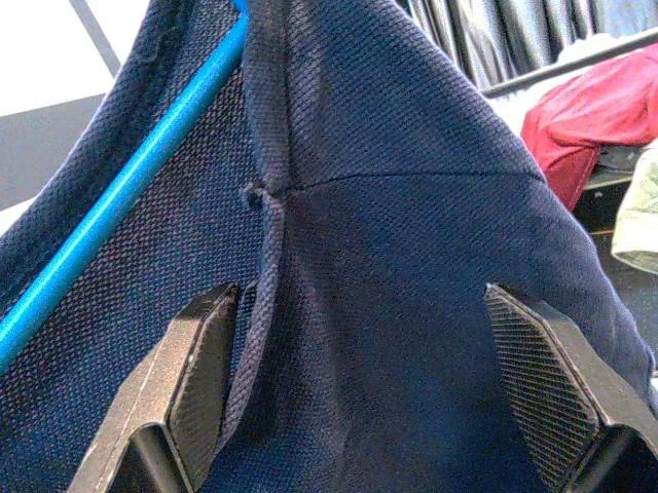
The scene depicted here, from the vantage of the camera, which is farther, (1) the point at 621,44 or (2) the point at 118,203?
(1) the point at 621,44

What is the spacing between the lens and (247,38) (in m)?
0.095

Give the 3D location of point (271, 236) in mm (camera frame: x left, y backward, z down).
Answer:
(14, -99, 0)

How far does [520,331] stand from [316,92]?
0.238 feet

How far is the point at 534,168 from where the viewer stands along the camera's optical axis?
115 millimetres

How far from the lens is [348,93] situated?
0.339ft

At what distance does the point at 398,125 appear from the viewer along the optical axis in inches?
4.25

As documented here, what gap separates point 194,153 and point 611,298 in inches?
5.45

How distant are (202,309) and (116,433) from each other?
2.9cm

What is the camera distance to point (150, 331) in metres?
0.104

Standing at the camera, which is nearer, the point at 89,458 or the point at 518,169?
the point at 89,458

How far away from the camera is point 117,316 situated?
103mm

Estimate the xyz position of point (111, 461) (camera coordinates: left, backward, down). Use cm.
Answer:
(3.4, -6.4, 3.5)

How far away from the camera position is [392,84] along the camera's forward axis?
0.104 m

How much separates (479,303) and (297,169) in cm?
5.8

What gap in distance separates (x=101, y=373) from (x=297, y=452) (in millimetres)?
51

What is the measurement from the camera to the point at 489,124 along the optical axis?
103 millimetres

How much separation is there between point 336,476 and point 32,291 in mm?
93

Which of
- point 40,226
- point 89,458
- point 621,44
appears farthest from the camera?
point 621,44

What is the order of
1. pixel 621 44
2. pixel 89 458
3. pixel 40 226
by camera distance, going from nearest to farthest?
pixel 89 458
pixel 40 226
pixel 621 44

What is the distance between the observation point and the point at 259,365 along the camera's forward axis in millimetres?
90

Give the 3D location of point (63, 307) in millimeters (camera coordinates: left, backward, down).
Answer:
(64, -99, 17)

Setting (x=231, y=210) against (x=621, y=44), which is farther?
(x=621, y=44)
